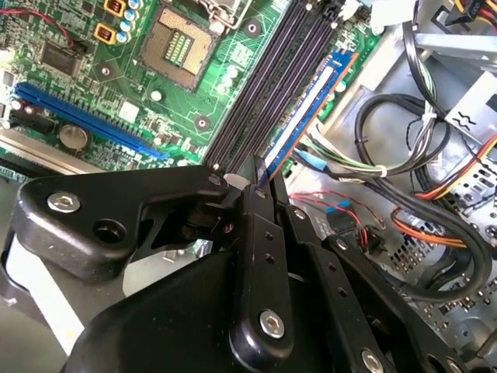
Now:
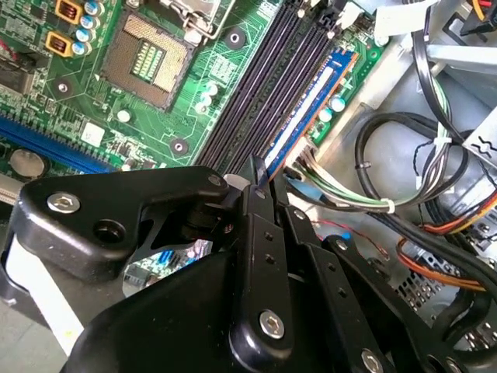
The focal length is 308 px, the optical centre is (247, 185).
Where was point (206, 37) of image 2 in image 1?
[229, 27]
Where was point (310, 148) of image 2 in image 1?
[315, 123]
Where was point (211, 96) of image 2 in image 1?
[231, 78]
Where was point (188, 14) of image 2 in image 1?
[214, 8]
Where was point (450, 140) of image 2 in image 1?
[435, 115]
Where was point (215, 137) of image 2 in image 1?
[233, 114]
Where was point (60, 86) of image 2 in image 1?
[104, 70]
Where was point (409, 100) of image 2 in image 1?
[402, 83]
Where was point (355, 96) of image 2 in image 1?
[355, 79]
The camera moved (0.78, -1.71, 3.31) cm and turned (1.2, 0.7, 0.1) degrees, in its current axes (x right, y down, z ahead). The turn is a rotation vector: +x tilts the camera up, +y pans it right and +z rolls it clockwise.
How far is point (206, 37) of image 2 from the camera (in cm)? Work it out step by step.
Same point in image 1: (229, 27)
Lens distortion: small
Corrected for the turn = (229, 27) rotated by (-1.2, -0.7, -0.1) degrees = (225, 35)
Shift in x = 225 − 206 = 19 px
Pixels from centre = 225 − 247 = -22 px
Depth = (focal length × move right − pixels from centre × move ahead) / shift = (308 × 0.78 − (-22) × 3.31) / 19 = (240.24 − (-72.82)) / 19 = 313.06 / 19 = 16.5 cm
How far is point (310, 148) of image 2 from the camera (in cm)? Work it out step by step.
Same point in image 1: (315, 123)
Lens distortion: small
Corrected for the turn = (315, 123) rotated by (-1.2, -0.7, -0.1) degrees = (311, 130)
Shift in y = 130 − 148 = -18 px
Pixels from centre = 130 − 185 = -55 px
Depth = (focal length × move down − pixels from centre × move ahead) / shift = (308 × (-1.71) − (-55) × 3.31) / (-18) = (-526.68 − (-182.05)) / (-18) = -344.63 / (-18) = 19.1 cm
